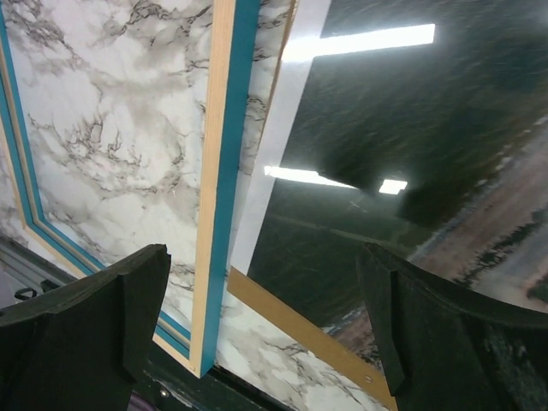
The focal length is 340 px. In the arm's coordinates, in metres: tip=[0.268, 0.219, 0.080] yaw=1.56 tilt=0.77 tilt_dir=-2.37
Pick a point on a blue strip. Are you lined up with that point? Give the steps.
Blue strip: at (246, 14)
Where the gripper would land if lowered straight down: (324, 210)
Offset right in the image ≈ -0.045 m
Offset up in the image ≈ 0.104 m
Image right, in the arm's axes = (cos(yaw), sin(yaw)) = (cos(1.56), sin(1.56)) = (0.011, 1.000)
Image up, in the arm's axes = (-sin(yaw), cos(yaw)) = (-1.000, 0.011)
Move = offset right × image right + offset up × image up = -0.045 × (0.011, 1.000) + 0.104 × (-1.000, 0.011) = (-0.104, -0.044) m
Goal = tip + move = (0.268, 0.219) + (-0.104, -0.044) = (0.164, 0.175) m
Distance to move = √((-0.104)² + (-0.044)²) = 0.113 m
Lined up (within 0.02 m)? 0.113 ≥ 0.02, so no
